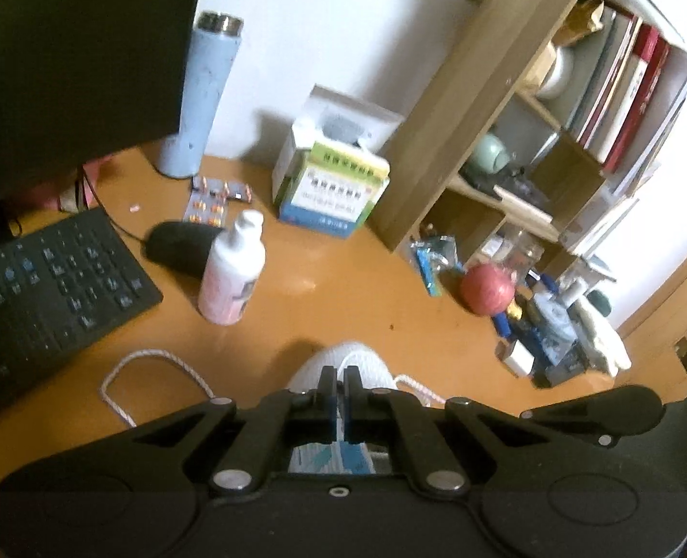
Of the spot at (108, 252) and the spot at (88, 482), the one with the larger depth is the spot at (108, 252).
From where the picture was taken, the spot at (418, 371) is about 39 centimetres away.
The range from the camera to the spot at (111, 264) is 27 centimetres.
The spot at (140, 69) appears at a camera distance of 21 centimetres.
